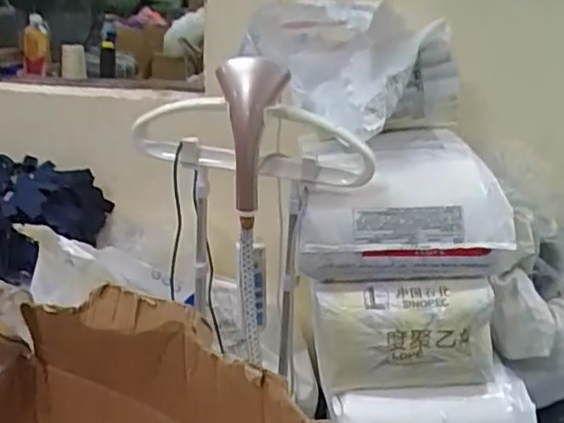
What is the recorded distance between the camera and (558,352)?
1.294 meters

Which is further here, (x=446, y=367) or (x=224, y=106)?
(x=446, y=367)

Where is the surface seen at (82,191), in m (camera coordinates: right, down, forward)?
(-0.443, -0.043, 1.427)

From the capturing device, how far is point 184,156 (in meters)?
1.090

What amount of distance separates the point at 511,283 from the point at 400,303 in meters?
0.255

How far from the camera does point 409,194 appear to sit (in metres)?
1.133

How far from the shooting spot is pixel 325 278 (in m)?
1.154

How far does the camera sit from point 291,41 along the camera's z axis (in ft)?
4.131

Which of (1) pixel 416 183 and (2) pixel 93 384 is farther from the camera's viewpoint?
(1) pixel 416 183

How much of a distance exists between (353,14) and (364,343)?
0.568 meters

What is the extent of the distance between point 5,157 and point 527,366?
1.173m

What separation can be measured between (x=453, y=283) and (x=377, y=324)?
15.6cm

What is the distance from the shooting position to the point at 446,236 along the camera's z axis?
1.104 m

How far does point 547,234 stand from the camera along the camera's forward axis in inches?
52.39

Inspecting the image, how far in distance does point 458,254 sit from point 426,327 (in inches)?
5.59

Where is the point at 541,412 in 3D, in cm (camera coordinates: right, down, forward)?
(52.9, 40.9, 133.1)

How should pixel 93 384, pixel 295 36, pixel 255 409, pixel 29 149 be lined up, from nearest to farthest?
pixel 255 409 → pixel 93 384 → pixel 295 36 → pixel 29 149

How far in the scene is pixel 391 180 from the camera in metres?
1.153

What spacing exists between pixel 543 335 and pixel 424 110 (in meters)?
0.498

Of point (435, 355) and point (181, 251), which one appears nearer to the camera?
point (435, 355)

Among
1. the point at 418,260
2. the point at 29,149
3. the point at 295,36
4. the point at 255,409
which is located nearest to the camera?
the point at 255,409

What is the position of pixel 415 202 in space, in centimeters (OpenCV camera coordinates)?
(23.0, -1.5, 112.7)

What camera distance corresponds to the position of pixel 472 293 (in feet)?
3.761
